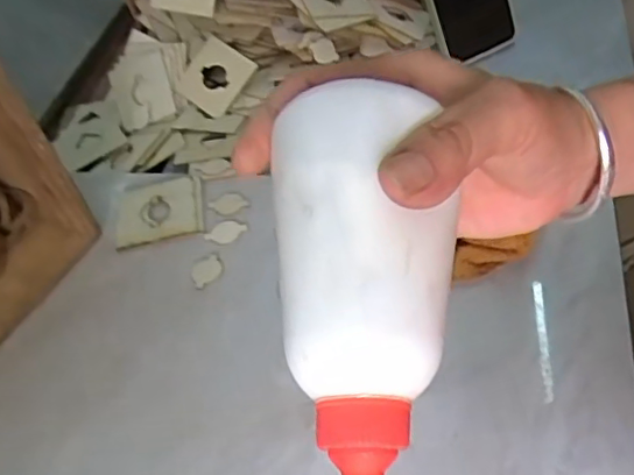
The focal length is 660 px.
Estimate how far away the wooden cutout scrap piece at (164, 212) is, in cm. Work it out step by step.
Endpoints: (114, 221), (202, 201)
True size ≈ 7.2 cm
Size in pixels = √((202 − 114)² + (221 − 201)²) = 90 px
Depth = focal length × true size / size in pixels = 660 × 7.2 / 90 = 52.8 cm
